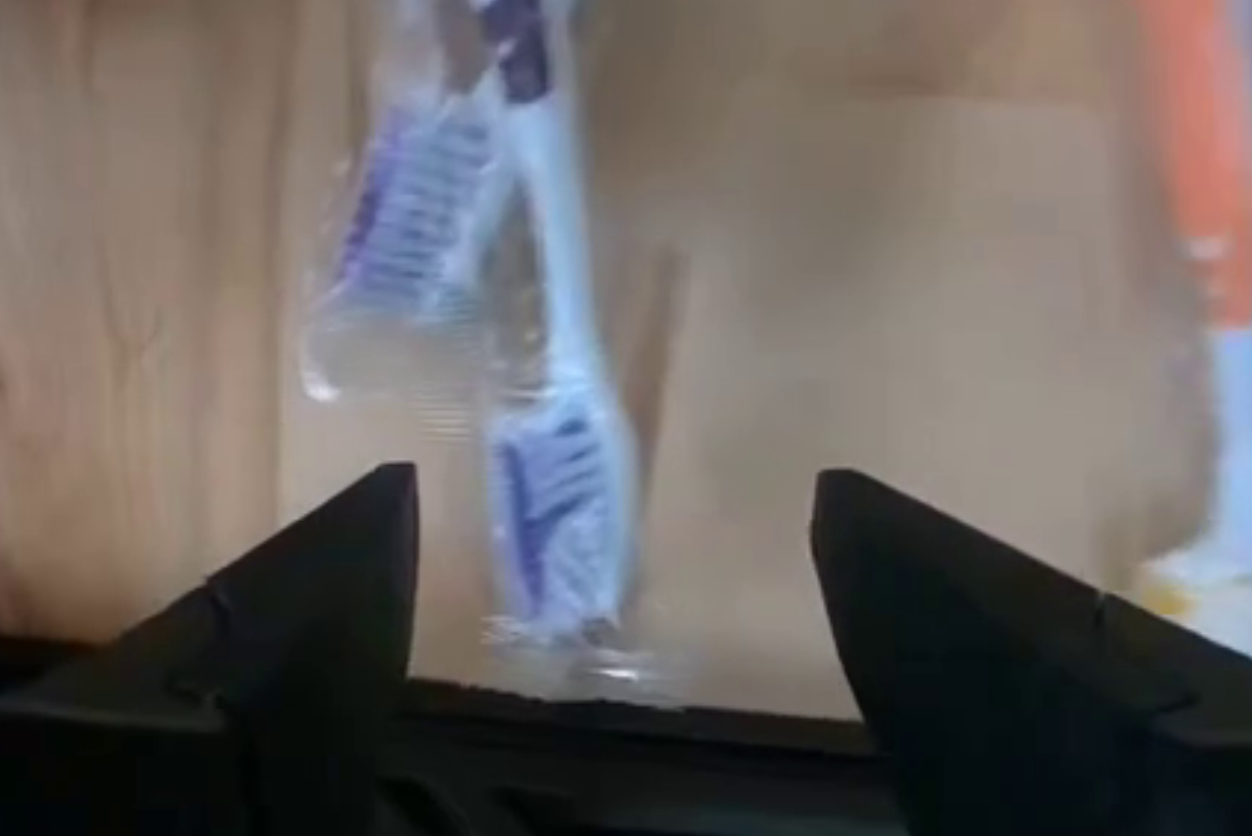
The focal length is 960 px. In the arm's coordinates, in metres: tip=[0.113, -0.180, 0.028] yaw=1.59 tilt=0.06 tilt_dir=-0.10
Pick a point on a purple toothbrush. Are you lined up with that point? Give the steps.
Purple toothbrush: pixel (562, 252)
Going straight down, the gripper lands at: (596, 395)
Offset right in the picture ~ -0.006 m
Offset up in the picture ~ 0.022 m
Picture right, in the arm's axes = (cos(yaw), sin(yaw)) = (cos(1.59), sin(1.59)) = (-0.019, 1.000)
Picture up, in the arm's axes = (-sin(yaw), cos(yaw)) = (-1.000, -0.019)
Move = offset right * picture right + offset up * picture up = -0.006 * (-0.019, 1.000) + 0.022 * (-1.000, -0.019) = (-0.022, -0.006) m
Target = tip + move = (0.113, -0.180) + (-0.022, -0.006) = (0.091, -0.186) m
Length of the move = sqrt((-0.022)**2 + (-0.006)**2) = 0.023 m
Lined up (within 0.02 m)? 0.023 >= 0.02, so no
